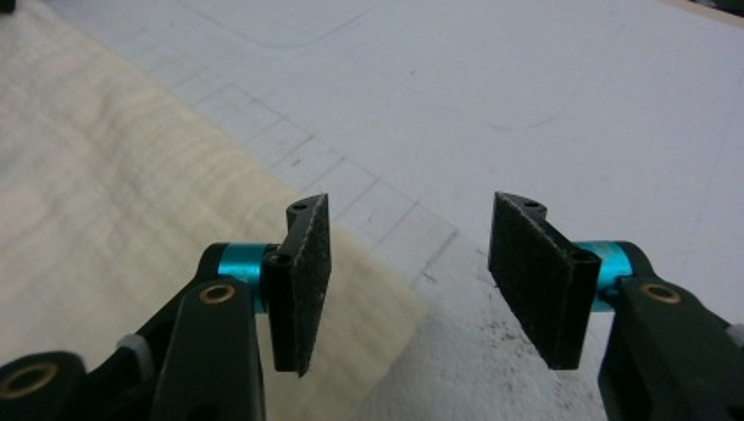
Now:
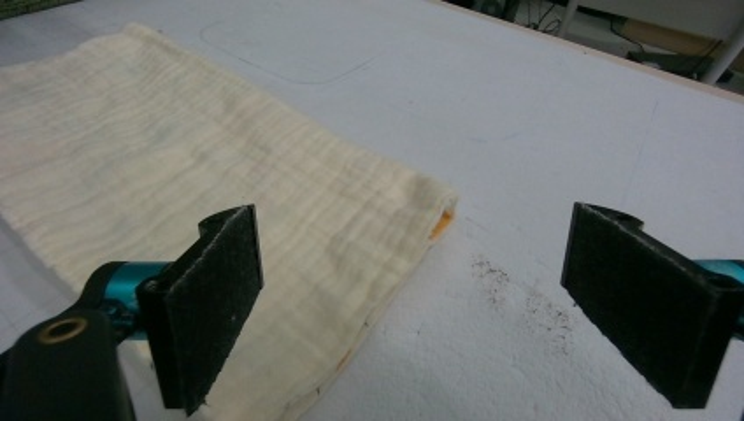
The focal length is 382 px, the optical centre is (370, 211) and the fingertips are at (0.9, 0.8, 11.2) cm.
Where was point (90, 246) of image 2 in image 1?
out of view
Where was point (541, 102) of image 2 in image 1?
[587, 70]
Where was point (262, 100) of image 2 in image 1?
[215, 75]
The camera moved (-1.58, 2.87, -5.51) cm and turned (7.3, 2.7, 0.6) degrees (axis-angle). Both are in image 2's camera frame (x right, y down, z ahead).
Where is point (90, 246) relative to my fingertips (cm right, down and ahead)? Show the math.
Match in image 1: out of view, so can't triangulate
Depth ≈ 16.7 cm
Right of the camera ≈ -12.4 cm
Down from the camera ≈ 1.6 cm
From the fingertips = (right, down, depth) - fingertips = (-12.4, 1.6, 16.7) - (0.9, 0.8, 11.2) = (-13.3, 0.8, 5.5) cm
Would the fingertips close on that exact spot? no
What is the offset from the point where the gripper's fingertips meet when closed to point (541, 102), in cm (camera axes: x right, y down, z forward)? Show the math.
Match in image 1: (587, 70)
Lens distortion: small
Corrected for the turn = (587, 70) rotated by (-7.3, -2.7, -0.6) degrees = (555, 124)
Shift in y = 124 - 102 = 22 px
Pixels from centre = 124 - 211 = -87 px
Depth = (focal length · move down - pixels from centre · move ahead) / shift = (382 · 2.87 - (-87) · (-5.51)) / 22 = (1096.34 - 479.37) / 22 = 616.97 / 22 = 28.0 cm
Right of the camera = (x - centre x) · depth / focal length = (541 - 370) · 28.0 / 382 = 12.5 cm
Down from the camera = (y - centre y) · depth / focal length = (102 - 211) · 28.0 / 382 = -8.0 cm
From the fingertips = (right, down, depth) - fingertips = (12.5, -8.0, 28.0) - (0.9, 0.8, 11.2) = (11.6, -8.8, 16.8) cm
Would the fingertips close on that exact spot? no
